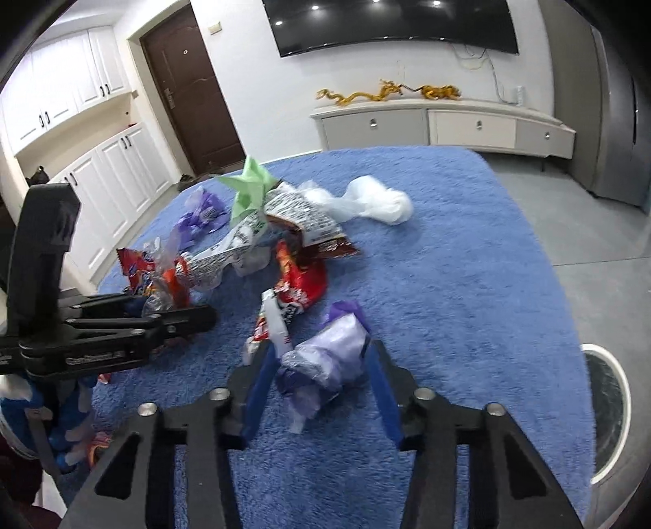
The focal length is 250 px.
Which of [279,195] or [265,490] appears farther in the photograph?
[279,195]

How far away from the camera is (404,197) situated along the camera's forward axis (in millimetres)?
183

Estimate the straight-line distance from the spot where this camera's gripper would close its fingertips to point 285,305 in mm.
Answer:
38

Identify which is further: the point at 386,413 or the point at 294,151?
the point at 294,151

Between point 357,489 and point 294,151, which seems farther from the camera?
point 294,151

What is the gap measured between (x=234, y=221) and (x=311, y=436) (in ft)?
0.67

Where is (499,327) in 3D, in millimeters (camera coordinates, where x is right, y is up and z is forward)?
(106, -26, 120)

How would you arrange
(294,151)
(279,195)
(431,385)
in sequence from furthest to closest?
1. (294,151)
2. (279,195)
3. (431,385)

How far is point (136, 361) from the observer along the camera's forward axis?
0.10 metres

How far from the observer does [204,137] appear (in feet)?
6.53

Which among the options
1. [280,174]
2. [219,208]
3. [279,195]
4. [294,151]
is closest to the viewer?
[279,195]

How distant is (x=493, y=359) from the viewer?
109 mm

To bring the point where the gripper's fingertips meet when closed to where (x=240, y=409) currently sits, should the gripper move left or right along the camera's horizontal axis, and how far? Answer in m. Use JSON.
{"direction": "left", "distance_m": 0.027}

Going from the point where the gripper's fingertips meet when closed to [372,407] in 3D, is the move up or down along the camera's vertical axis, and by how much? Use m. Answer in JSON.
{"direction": "down", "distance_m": 0.026}

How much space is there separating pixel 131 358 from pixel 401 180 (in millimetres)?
292

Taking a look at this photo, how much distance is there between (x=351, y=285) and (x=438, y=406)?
0.369 feet

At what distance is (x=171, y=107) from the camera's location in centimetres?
171.4

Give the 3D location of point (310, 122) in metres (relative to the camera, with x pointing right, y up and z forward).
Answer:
(-0.072, 1.063, 1.408)

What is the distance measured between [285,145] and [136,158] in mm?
1499

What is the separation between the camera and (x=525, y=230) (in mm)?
163

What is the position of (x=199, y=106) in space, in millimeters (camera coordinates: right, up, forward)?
(-1173, 1698, 1743)

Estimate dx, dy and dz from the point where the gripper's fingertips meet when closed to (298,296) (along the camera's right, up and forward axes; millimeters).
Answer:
(-16, 28, 26)

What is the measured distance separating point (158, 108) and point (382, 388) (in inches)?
113.16

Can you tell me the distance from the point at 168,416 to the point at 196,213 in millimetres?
259

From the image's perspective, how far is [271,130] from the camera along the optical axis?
4.827ft

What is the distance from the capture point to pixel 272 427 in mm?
116

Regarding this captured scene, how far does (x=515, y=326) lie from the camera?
0.12m
